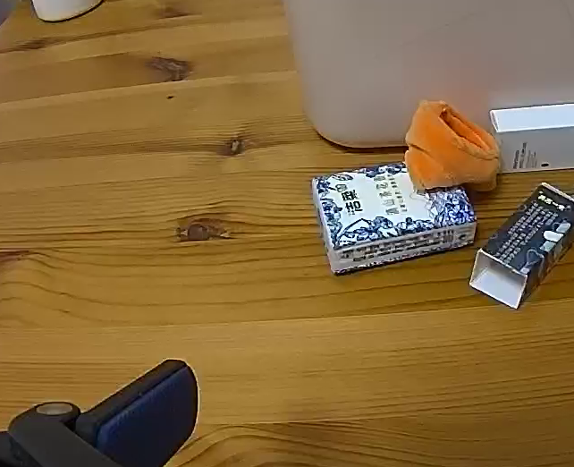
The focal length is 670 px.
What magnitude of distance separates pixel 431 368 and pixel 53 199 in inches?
8.97

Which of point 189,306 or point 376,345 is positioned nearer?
point 376,345

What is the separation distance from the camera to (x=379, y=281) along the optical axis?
28.6 cm

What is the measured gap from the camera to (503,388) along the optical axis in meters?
0.238

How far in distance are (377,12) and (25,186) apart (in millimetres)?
226

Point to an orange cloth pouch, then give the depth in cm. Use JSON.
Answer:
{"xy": [449, 144], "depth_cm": 26.9}

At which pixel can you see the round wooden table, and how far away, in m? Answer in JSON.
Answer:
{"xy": [78, 198], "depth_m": 0.358}

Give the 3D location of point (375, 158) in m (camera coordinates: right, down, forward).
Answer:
(0.046, -0.039, 0.341)

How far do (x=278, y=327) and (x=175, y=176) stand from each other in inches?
4.72

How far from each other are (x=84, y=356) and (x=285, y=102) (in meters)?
0.195

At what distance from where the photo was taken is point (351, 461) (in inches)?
8.99

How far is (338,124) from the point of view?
332mm

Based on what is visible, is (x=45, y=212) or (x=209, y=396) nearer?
(x=209, y=396)

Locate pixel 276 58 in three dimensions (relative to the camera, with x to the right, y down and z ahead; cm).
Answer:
(-0.9, -11.5, 43.2)

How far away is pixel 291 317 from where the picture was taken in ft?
0.917

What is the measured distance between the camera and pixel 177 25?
1.610 ft

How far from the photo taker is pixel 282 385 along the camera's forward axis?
25.6 centimetres

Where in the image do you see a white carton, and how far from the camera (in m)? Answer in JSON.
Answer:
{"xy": [547, 135], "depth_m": 0.300}

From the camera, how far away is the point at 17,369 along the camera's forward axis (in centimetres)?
27.9

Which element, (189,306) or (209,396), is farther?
(189,306)

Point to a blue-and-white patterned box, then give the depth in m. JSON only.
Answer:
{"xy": [391, 216], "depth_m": 0.280}
